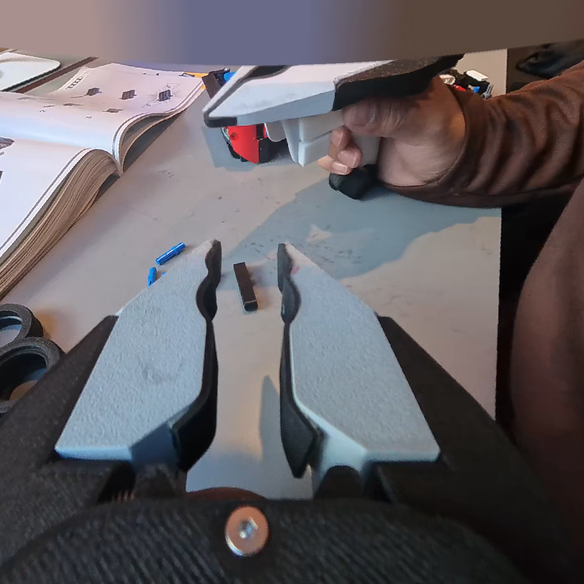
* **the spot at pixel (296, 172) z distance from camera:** 33 centimeters
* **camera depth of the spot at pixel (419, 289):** 24 centimeters
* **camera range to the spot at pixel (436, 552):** 5 centimeters
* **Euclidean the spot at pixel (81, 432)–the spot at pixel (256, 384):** 13 centimeters
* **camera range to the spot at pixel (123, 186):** 30 centimeters
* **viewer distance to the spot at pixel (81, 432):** 6 centimeters
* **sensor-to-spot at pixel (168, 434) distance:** 7 centimeters
